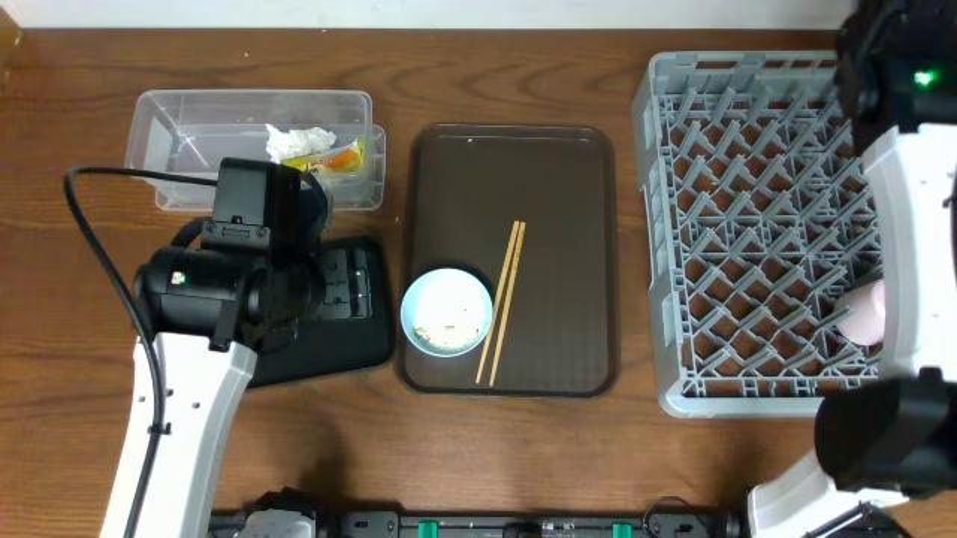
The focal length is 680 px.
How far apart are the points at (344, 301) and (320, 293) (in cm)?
2.2
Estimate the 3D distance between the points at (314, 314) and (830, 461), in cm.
43.4
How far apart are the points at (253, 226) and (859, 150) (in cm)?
45.2
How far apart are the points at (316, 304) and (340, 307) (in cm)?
2.1
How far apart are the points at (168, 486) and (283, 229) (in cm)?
20.4
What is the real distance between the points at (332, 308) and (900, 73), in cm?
48.1
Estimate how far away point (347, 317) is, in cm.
61.6
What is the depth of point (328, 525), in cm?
70.3
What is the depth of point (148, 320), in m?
0.436
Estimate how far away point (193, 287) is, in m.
0.442
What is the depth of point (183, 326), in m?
0.435
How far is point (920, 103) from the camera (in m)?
0.466
